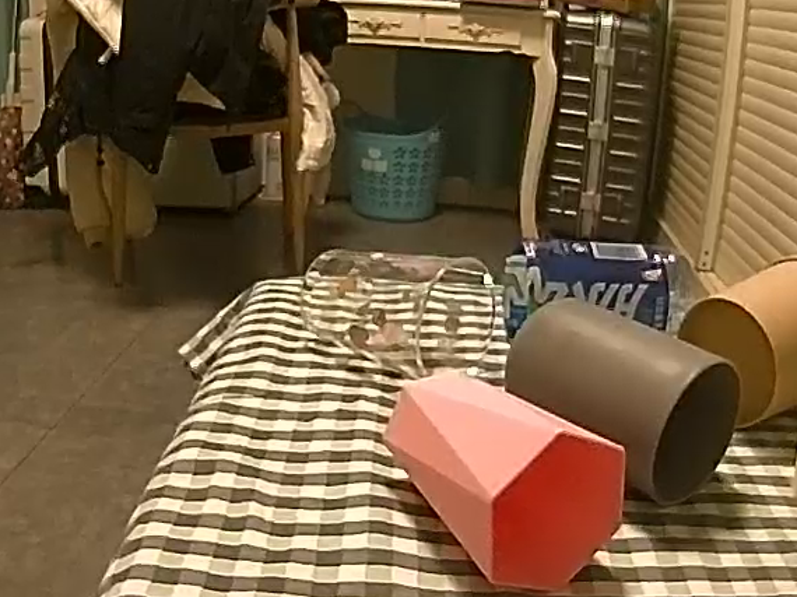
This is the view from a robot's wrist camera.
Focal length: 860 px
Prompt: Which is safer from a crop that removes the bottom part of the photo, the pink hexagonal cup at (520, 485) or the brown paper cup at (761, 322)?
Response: the brown paper cup

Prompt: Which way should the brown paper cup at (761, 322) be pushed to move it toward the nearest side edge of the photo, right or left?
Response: right

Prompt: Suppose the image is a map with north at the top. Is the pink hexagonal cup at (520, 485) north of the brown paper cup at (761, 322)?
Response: no

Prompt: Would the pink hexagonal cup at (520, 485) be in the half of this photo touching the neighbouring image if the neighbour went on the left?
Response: no

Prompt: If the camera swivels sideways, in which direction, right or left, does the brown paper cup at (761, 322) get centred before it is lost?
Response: right

